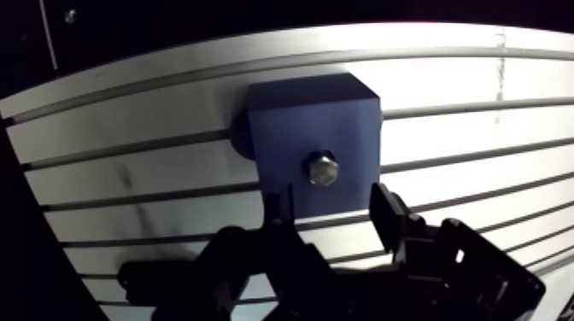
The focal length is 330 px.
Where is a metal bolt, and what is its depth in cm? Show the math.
Pixel: (321, 164)
Edges: (322, 152), (322, 186)
Apparent size = 186 - 152 = 34 px
Real size ≈ 2.0 cm
Distance = focal length × real size / apparent size = 330 × 2.0 / 34 = 19.4 cm
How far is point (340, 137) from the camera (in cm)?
18.3
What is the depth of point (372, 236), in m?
0.31
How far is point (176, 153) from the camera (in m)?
0.26
